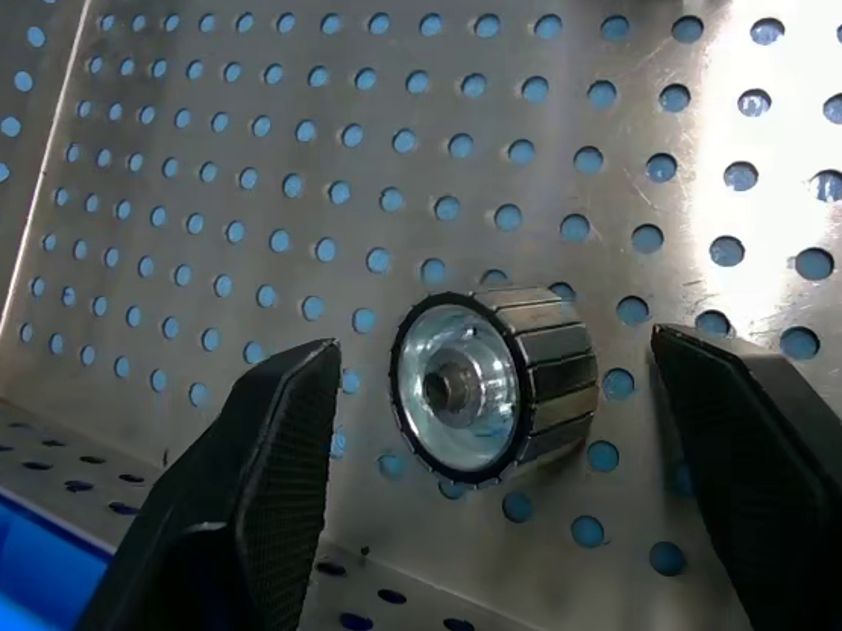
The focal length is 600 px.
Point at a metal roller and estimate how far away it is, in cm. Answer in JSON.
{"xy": [492, 369], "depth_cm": 10.0}
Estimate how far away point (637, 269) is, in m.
0.120
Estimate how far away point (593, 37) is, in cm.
13.2
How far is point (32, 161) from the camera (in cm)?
20.4
